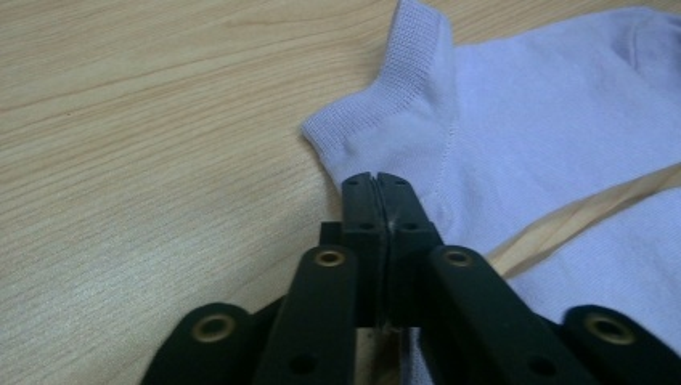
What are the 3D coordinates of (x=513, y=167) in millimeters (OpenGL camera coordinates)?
(58, 9, -117)

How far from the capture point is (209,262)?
0.103 m

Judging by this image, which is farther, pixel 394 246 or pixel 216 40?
pixel 216 40

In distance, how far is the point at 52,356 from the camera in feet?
0.288

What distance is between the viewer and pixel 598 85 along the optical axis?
147mm

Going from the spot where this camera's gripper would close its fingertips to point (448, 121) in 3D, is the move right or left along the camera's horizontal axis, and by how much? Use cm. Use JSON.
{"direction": "right", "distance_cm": 2.7}

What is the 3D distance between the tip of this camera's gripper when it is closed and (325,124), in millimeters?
33

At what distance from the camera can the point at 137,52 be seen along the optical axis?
0.438 ft

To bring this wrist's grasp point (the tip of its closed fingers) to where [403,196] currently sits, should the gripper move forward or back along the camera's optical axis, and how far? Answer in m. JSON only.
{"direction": "back", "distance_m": 0.027}

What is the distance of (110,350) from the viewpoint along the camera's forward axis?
90 millimetres

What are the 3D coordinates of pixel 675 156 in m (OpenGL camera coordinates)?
(0.133, 0.014, -0.137)

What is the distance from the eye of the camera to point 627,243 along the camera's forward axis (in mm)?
117

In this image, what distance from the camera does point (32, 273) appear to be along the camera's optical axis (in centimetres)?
9.6

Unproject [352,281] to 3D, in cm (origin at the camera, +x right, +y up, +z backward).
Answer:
(0.2, -1.6, -6.2)

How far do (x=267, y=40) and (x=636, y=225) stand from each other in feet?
0.507

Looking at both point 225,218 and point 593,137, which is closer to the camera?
point 225,218

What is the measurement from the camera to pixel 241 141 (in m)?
0.122

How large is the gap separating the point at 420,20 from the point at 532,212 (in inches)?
3.01

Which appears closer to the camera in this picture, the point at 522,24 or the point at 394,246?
the point at 394,246

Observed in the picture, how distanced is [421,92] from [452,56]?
20mm

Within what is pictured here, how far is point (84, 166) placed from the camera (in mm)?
111

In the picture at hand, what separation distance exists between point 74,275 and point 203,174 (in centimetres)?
4.5

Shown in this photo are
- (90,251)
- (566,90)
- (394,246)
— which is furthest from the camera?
(566,90)

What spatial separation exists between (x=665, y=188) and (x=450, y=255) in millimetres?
120

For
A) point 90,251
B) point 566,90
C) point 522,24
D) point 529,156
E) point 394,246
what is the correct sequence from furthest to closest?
point 522,24, point 566,90, point 529,156, point 90,251, point 394,246

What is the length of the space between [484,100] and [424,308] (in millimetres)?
94

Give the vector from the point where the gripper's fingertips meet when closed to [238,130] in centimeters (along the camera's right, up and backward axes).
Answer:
(-4.6, 3.0, -1.0)
